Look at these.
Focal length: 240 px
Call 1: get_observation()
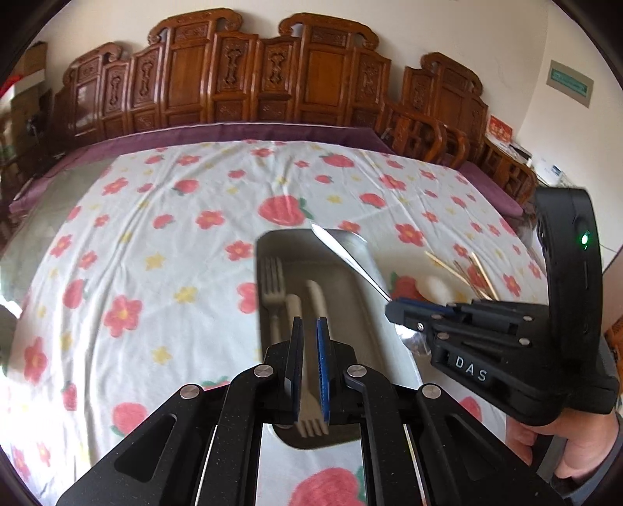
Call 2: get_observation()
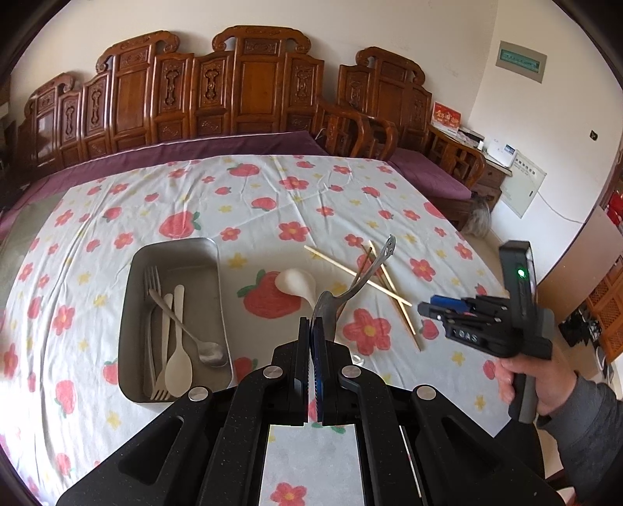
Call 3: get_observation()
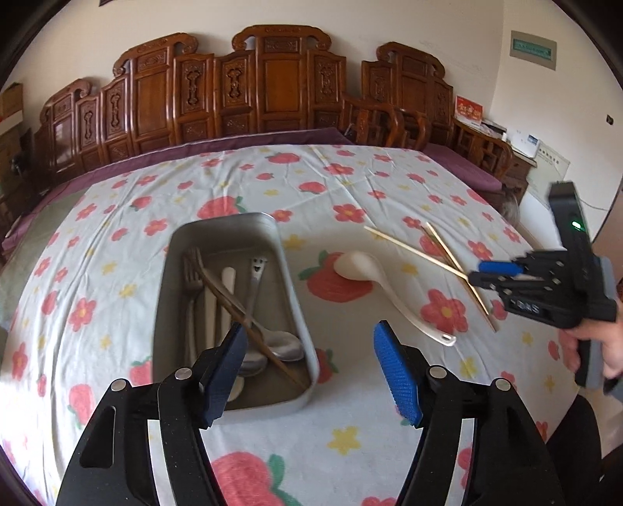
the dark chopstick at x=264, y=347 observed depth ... 198 millimetres
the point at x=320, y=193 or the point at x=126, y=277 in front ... the point at x=126, y=277
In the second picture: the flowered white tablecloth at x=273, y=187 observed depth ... 512 millimetres
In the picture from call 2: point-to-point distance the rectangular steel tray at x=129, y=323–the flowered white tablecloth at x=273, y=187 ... 407 millimetres
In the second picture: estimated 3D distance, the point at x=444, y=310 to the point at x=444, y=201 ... 987 millimetres
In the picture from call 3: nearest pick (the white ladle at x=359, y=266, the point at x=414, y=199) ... the white ladle at x=359, y=266
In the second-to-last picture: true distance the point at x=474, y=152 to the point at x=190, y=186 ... 1394 millimetres
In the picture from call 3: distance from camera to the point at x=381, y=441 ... 153 millimetres
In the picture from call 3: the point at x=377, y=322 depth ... 239 millimetres
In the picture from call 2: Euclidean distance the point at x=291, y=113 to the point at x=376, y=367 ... 1270 millimetres
